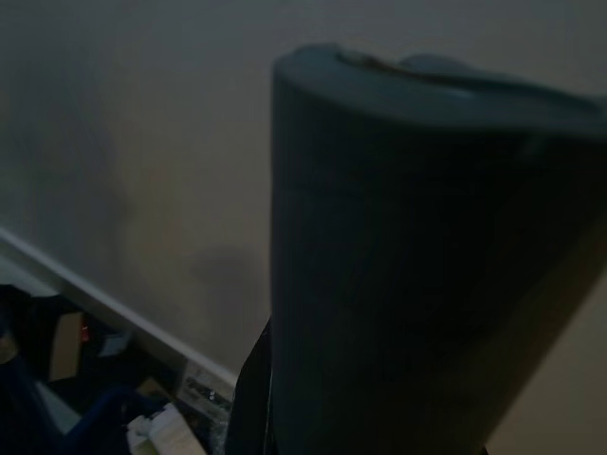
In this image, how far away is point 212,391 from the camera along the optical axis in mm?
635

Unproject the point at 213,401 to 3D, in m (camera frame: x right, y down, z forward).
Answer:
(-0.150, 0.296, 0.636)

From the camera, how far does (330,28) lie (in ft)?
0.873

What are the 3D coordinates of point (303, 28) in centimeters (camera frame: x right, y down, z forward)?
(0.0, -14.0, 27.5)

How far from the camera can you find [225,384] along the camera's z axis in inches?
24.38

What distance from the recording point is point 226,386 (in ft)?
2.034

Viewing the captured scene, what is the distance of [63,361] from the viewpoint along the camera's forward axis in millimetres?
652

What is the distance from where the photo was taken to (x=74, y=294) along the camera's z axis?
709 mm

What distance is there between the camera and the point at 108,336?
27.28 inches

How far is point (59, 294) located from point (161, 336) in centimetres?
25.4

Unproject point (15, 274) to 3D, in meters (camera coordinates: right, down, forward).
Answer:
(-0.566, 0.100, 0.749)

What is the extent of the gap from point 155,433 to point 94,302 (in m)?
0.261

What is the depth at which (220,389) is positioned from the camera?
62.7 cm

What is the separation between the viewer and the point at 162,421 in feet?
1.929
